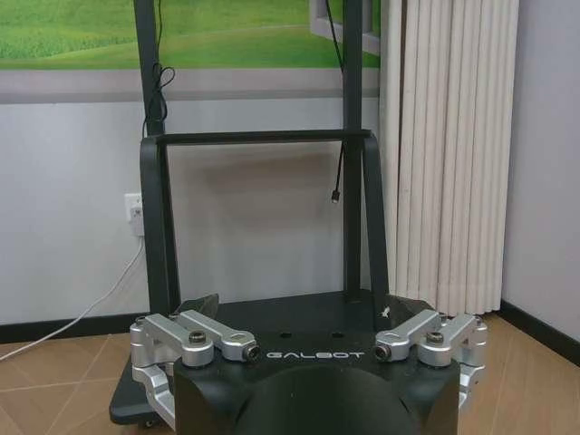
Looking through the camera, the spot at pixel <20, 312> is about 41.6 inches away.
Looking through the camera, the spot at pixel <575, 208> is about 34.7 inches away.
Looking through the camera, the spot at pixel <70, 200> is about 40.1 inches away.
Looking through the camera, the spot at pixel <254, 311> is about 41.3 inches away.
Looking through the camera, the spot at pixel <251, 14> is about 39.0 inches away.
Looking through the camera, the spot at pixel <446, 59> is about 37.5 inches away.
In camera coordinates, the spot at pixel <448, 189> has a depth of 40.3 inches.
